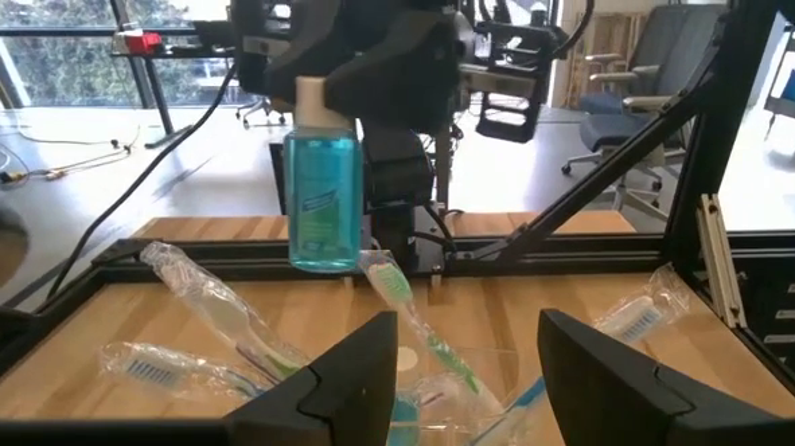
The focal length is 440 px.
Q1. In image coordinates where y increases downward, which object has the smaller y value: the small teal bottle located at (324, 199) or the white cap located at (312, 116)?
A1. the white cap

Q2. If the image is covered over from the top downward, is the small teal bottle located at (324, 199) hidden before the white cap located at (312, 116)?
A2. no

